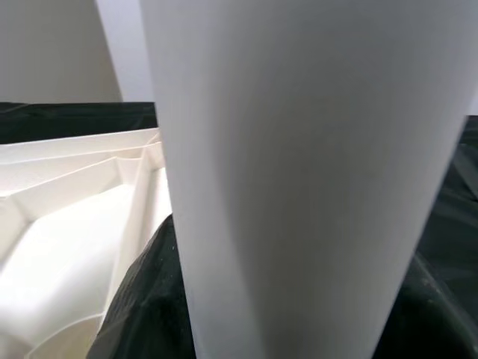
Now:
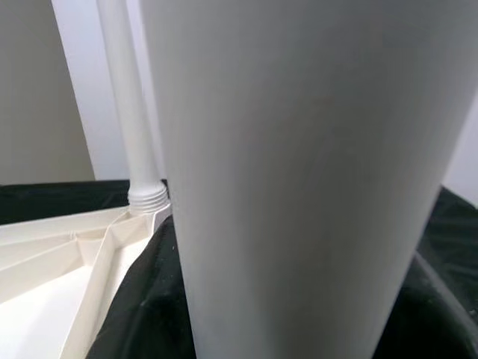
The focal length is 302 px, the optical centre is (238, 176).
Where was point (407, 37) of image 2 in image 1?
out of view
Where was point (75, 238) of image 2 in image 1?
[113, 157]
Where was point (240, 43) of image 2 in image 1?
out of view
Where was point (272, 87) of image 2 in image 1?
out of view
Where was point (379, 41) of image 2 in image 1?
out of view
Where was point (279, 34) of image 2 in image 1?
out of view
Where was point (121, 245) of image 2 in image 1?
[157, 166]
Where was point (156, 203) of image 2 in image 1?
hidden
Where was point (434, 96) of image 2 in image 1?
out of view
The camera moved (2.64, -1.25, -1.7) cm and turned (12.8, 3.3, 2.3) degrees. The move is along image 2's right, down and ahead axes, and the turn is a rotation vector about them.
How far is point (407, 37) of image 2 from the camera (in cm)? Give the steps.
Match in image 1: out of view, so can't triangulate
Estimated depth ≈ 4.1 cm
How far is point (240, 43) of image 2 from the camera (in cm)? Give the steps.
Match in image 1: out of view, so can't triangulate
Estimated depth ≈ 4.2 cm
